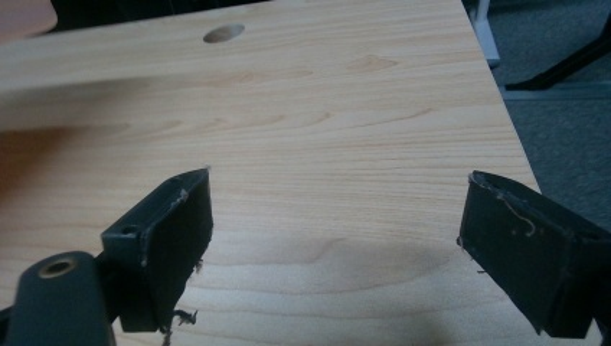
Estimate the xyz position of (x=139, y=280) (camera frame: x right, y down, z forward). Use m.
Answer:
(-0.034, 0.022, 0.064)

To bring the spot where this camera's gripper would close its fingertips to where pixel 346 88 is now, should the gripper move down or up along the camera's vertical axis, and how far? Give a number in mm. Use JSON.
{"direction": "up", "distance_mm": 69}

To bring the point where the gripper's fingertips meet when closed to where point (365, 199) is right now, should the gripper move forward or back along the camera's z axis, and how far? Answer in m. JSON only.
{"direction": "forward", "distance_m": 0.050}

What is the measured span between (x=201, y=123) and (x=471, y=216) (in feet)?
0.667

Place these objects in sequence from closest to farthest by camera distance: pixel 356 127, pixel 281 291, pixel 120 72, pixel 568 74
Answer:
pixel 281 291 < pixel 356 127 < pixel 120 72 < pixel 568 74

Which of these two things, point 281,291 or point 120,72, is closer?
point 281,291

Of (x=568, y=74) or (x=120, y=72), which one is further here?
(x=568, y=74)

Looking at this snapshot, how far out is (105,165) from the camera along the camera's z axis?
0.737 ft

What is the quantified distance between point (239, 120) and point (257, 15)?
21.3cm

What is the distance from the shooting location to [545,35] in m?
1.106

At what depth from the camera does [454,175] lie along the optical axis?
0.162 metres

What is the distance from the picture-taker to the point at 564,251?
0.201 feet

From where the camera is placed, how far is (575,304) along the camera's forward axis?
0.063 metres

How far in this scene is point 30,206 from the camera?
208mm

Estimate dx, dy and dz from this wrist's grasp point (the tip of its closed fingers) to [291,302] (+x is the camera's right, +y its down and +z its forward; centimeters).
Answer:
(-1.4, 4.8, 2.0)

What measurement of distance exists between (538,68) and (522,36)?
0.724 ft

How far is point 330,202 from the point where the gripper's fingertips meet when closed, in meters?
0.053

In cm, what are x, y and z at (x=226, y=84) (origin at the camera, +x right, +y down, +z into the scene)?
(-6.8, -7.7, 27.3)

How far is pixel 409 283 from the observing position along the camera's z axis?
128 millimetres

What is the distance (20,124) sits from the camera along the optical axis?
11.69 inches

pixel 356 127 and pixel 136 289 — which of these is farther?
pixel 356 127

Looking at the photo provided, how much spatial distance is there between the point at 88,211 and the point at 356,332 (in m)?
0.176

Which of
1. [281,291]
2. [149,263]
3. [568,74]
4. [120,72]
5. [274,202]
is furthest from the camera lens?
[568,74]

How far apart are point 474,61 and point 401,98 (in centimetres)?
6.9

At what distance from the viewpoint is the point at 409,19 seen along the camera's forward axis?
0.966ft

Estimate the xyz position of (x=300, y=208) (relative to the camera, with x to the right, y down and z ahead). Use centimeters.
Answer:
(-0.2, 1.9, 16.6)

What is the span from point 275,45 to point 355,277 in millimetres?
250
